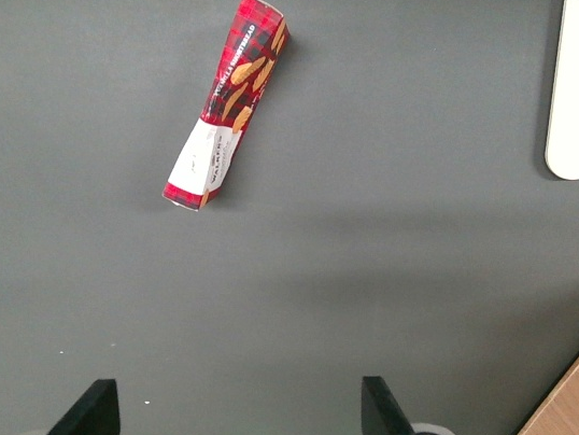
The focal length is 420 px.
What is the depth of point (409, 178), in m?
0.51
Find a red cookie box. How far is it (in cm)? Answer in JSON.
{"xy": [224, 101], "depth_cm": 40.7}
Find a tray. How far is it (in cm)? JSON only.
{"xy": [578, 93], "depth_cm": 47.0}
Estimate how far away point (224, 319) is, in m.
0.59
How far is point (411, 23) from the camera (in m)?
0.46
